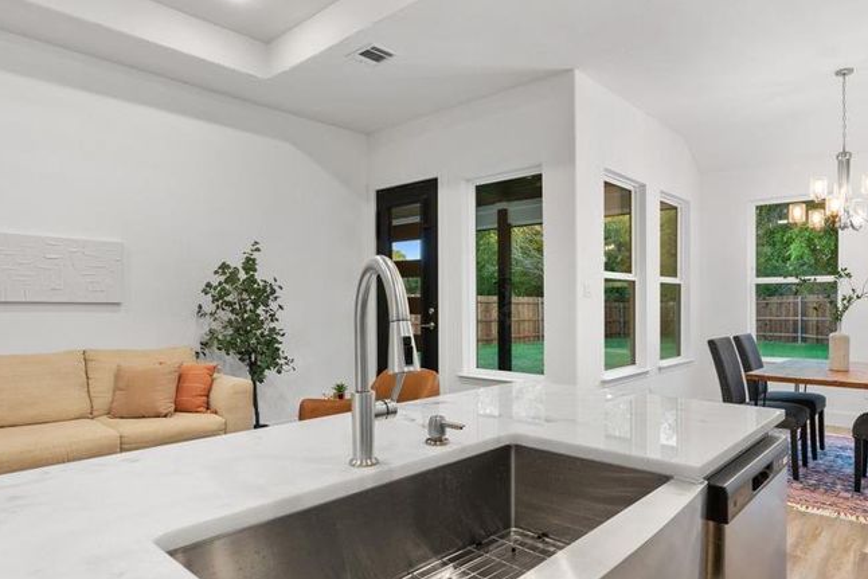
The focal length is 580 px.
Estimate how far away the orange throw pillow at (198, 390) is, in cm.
367.6
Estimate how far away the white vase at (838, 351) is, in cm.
403.9
